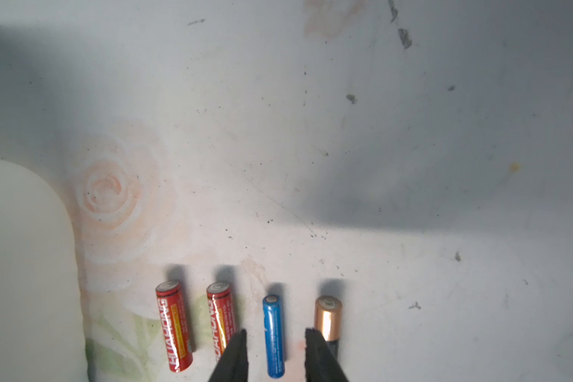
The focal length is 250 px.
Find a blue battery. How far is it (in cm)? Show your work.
Pixel: (274, 339)
Endpoints: (271, 294), (276, 378)
Size in the image = sqrt((276 - 271)**2 + (378 - 294)**2) = 84 px
Real size ~ 4.6 cm
Depth = focal length * real size / size in the image = 250 * 4.6 / 84 = 13.7 cm
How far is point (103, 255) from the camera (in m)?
0.156
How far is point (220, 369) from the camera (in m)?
0.073
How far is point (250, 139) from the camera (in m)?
0.133
